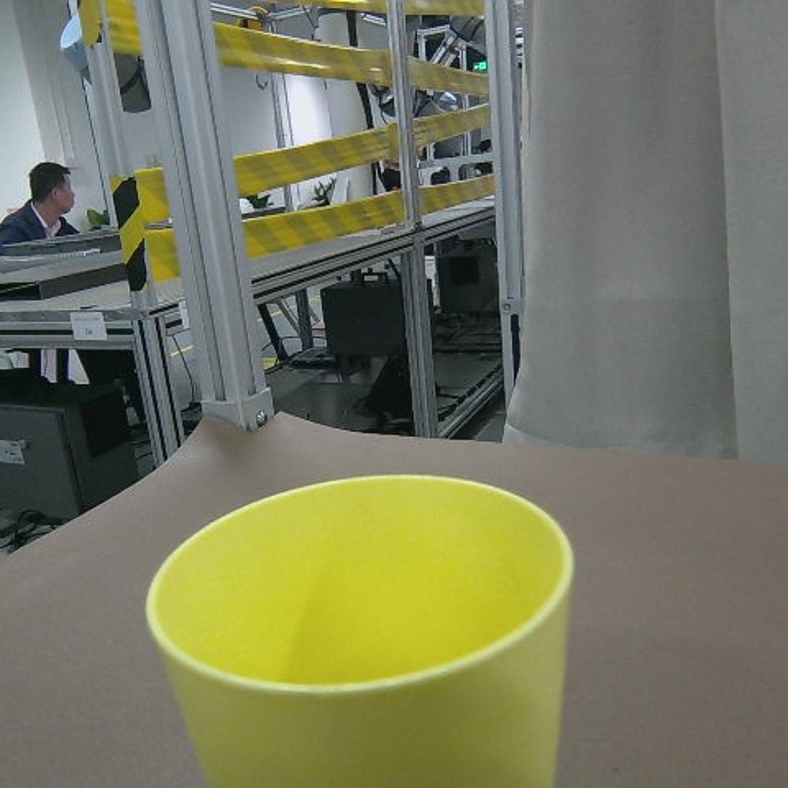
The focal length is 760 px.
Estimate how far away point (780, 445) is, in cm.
83.3
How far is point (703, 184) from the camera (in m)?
0.889
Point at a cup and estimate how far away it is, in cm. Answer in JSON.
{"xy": [361, 632], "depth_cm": 18.9}
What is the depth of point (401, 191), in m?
2.299
